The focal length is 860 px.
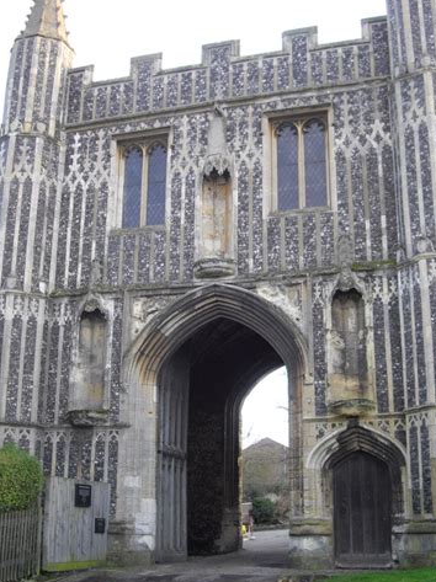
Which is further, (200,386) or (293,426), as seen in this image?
(200,386)

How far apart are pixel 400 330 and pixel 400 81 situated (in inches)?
203

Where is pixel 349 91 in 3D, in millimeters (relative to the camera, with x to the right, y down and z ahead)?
(2827, -4301, 18483)

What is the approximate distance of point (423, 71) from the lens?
17.2m

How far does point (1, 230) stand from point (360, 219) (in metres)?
7.79

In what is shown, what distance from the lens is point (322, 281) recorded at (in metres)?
17.3

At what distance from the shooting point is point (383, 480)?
1659 cm

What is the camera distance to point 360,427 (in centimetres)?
1623

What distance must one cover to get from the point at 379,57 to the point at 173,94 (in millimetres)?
4732

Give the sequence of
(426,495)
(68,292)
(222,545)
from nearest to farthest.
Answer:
1. (426,495)
2. (68,292)
3. (222,545)

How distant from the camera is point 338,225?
17.7 meters

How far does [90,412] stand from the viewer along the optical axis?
58.6ft

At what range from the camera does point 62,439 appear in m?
18.1

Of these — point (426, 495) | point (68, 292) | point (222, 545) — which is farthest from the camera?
point (222, 545)

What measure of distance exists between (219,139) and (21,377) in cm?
666

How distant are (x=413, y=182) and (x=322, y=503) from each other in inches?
254

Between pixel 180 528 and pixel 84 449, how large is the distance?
3132mm

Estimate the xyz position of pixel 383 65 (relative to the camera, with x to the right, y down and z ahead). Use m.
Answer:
(3.56, -4.84, 18.39)

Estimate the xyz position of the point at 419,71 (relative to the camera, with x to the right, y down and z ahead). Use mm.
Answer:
(4059, -4419, 17260)

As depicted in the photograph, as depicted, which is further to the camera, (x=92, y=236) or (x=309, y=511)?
(x=92, y=236)

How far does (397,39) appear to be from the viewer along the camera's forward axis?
58.6ft

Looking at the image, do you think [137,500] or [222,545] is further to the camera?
[222,545]

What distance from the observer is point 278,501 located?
50.4 meters
